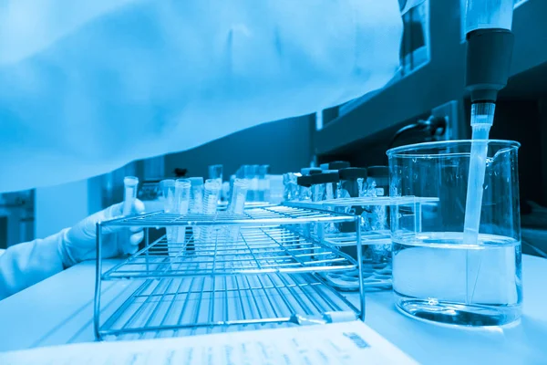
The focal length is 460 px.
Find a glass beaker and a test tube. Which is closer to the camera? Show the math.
Glass beaker: pixel (440, 235), depth ~ 29.8 cm
Test tube: pixel (129, 209), depth ~ 53.9 cm
Depths: 29.8 < 53.9
Answer: glass beaker
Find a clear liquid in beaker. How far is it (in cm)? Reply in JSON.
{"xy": [448, 278], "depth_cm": 27.0}
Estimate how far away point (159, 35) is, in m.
0.198
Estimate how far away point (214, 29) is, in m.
0.203
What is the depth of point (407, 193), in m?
0.307
